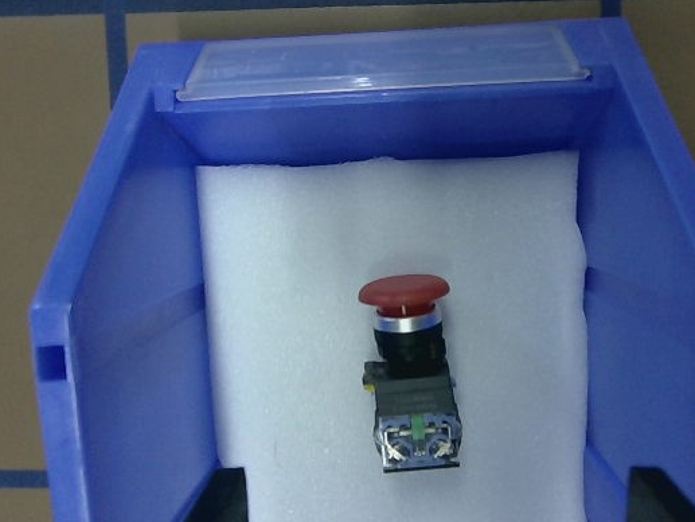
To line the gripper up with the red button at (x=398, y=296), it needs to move 1.2cm left.
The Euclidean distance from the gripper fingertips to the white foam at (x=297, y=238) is 14.9cm.
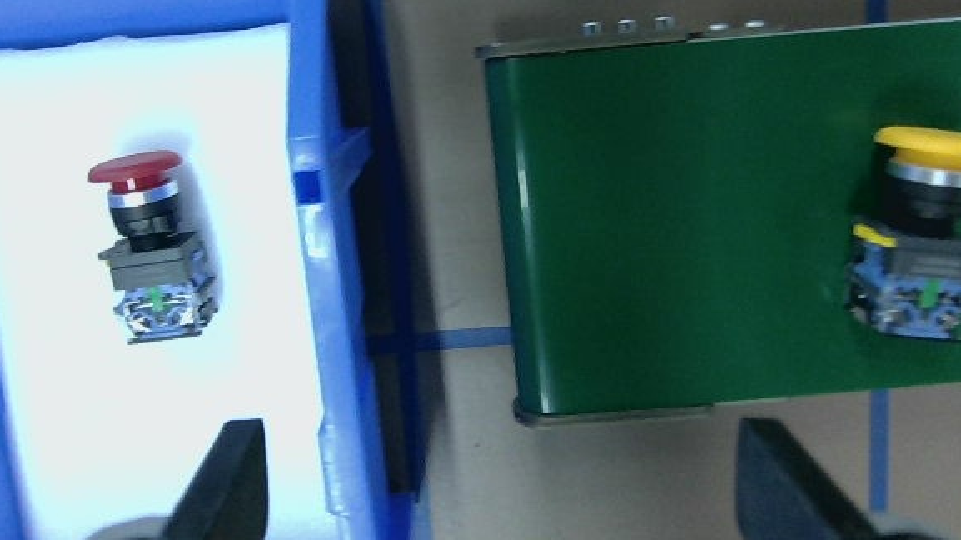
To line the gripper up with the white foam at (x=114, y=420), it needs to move 17.2cm left.
